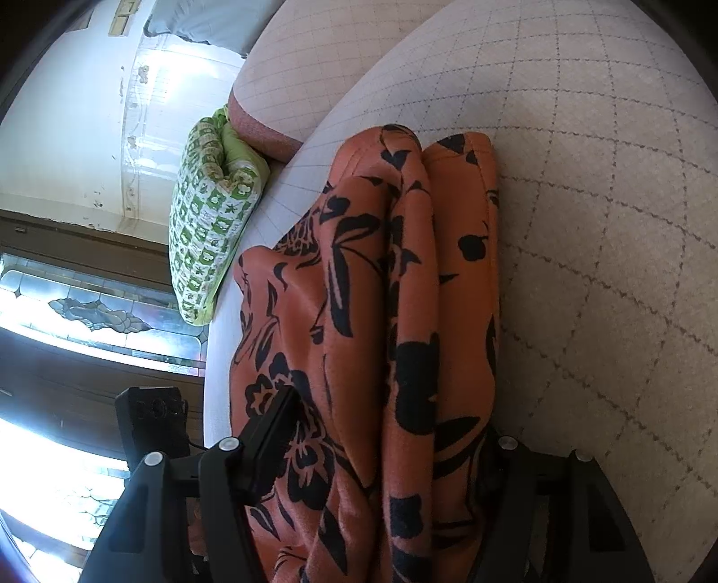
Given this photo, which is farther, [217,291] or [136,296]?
[136,296]

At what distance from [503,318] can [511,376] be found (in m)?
0.02

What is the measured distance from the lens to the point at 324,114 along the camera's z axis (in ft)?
1.27

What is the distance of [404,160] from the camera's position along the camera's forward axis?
0.10 meters

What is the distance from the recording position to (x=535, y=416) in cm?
7.9

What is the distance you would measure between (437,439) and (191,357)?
1243 millimetres

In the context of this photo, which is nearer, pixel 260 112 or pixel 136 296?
pixel 260 112

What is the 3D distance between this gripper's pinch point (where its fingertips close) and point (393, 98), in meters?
0.26

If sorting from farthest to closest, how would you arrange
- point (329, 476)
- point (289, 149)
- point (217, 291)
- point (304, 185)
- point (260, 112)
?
1. point (217, 291)
2. point (289, 149)
3. point (260, 112)
4. point (304, 185)
5. point (329, 476)

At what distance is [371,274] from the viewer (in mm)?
87

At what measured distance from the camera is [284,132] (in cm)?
42.9

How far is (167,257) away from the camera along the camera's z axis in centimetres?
103.5

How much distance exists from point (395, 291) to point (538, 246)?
0.06 metres

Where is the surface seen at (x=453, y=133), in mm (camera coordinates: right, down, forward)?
(55, -112, 136)

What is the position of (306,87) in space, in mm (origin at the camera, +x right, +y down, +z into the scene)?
(-99, -389, 344)

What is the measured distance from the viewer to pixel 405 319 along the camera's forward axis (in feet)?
0.24

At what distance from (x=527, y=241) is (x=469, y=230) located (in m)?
0.03

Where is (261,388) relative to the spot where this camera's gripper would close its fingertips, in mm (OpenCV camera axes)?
(-55, 2, 5)

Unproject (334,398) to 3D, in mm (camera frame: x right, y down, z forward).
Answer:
(-8, 23, 75)

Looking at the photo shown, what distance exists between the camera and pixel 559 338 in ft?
0.26

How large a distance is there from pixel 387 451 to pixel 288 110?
0.54m

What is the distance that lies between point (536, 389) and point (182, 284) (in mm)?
743

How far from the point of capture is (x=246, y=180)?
17.50 inches

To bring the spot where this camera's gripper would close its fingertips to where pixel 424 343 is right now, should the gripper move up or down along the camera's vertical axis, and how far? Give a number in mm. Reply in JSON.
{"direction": "up", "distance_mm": 29}

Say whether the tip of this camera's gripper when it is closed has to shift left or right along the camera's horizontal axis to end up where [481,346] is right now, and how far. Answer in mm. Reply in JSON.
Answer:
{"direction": "right", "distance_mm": 32}

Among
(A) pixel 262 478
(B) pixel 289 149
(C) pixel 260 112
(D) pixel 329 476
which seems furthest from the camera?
(B) pixel 289 149

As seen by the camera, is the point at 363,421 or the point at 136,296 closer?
the point at 363,421
